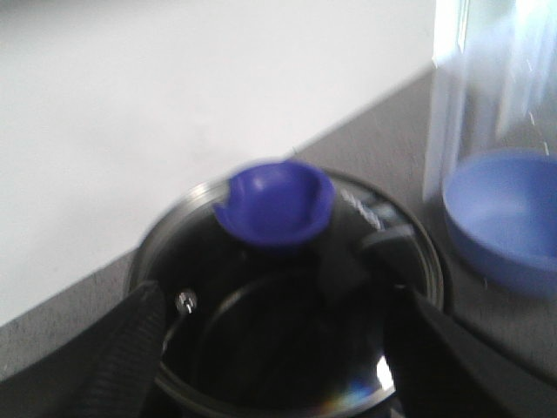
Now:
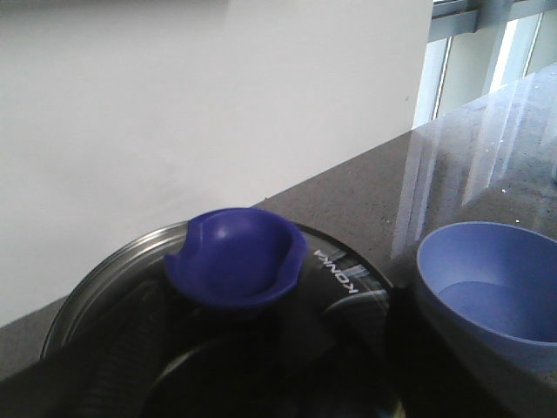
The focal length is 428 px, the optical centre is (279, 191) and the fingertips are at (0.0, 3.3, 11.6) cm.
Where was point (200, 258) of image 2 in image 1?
[244, 208]
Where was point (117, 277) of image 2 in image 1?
[177, 230]
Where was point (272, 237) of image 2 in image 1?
[303, 184]
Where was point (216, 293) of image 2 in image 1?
[261, 234]
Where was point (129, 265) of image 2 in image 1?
[185, 219]
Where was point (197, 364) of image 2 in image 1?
[251, 299]
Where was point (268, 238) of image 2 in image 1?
[300, 185]
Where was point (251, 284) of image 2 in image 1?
[289, 225]
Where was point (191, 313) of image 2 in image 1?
[240, 257]
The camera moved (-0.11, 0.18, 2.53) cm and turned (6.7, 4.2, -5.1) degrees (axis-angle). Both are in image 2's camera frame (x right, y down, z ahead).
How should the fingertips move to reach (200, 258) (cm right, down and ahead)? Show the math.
Same point in image 1: (244, 208)
Lens distortion: small
Corrected for the turn = (244, 208) rotated by (-6.7, -4.2, 5.1) degrees = (208, 254)
Disparity in x = 208 - 200 = 8 px, too small to triangulate
Estimated depth ~ 18.6 cm
Right of the camera = (x - centre x) * depth / focal length = (200 - 279) * 18.6 / 428 = -3.4 cm
Down from the camera = (y - centre y) * depth / focal length = (258 - 191) * 18.6 / 428 = 2.9 cm
From the fingertips = (right, down, depth) - fingertips = (-3.4, 2.9, 18.6) - (0.0, 3.3, 11.6) = (-3.4, -0.4, 7.0) cm
Between the fingers? no
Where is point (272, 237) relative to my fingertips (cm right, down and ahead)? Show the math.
Same point in image 1: (303, 184)
Lens distortion: small
Corrected for the turn = (303, 184) rotated by (-6.7, -4.2, 5.1) degrees = (270, 235)
Disparity in x = 270 - 272 = -2 px, too small to triangulate
Estimated depth ~ 19.4 cm
Right of the camera = (x - centre x) * depth / focal length = (272 - 279) * 19.4 / 428 = -0.3 cm
Down from the camera = (y - centre y) * depth / focal length = (237 - 191) * 19.4 / 428 = 2.1 cm
From the fingertips = (right, down, depth) - fingertips = (-0.3, 2.1, 19.4) - (0.0, 3.3, 11.6) = (-0.3, -1.2, 7.8) cm
Between the fingers? no
